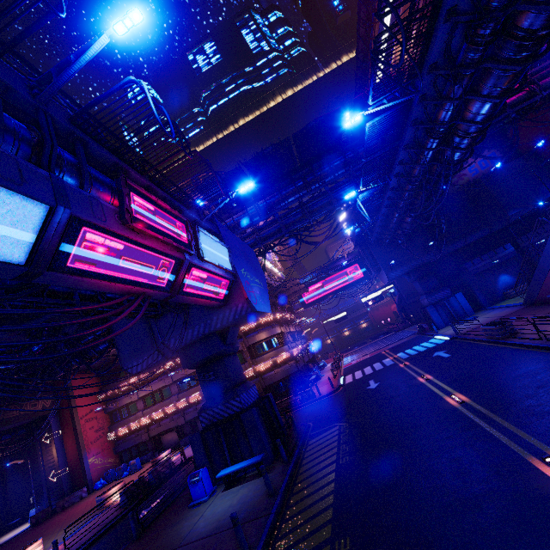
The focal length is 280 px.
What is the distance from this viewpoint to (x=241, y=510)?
1048cm

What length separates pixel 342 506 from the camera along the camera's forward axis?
329 inches

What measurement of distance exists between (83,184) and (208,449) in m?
14.0

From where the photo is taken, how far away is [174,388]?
32.7m

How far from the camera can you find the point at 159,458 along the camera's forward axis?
26.3 meters

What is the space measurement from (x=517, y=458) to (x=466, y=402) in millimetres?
4587

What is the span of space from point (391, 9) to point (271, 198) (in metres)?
18.4

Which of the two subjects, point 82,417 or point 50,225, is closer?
point 50,225

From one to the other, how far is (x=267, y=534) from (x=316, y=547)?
1.97 metres

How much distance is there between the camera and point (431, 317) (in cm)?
3100

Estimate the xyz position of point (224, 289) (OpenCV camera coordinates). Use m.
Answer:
(-2.72, 0.77, 14.88)

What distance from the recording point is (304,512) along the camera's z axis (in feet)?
29.3

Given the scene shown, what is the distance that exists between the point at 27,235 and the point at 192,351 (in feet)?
39.4

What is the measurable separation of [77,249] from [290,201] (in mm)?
20866

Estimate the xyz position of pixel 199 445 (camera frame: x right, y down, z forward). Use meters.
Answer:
(-4.05, 9.19, 14.81)

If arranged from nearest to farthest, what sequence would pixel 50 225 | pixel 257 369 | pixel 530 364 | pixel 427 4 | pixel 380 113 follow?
1. pixel 50 225
2. pixel 427 4
3. pixel 530 364
4. pixel 380 113
5. pixel 257 369

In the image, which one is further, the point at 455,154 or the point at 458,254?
the point at 458,254

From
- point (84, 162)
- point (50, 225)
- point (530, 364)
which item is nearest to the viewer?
point (50, 225)

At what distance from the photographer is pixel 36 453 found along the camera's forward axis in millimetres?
30703

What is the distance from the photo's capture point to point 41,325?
596 centimetres

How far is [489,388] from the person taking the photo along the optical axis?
11.7 metres

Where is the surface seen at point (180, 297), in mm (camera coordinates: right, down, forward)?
(-3884, 940, 11352)
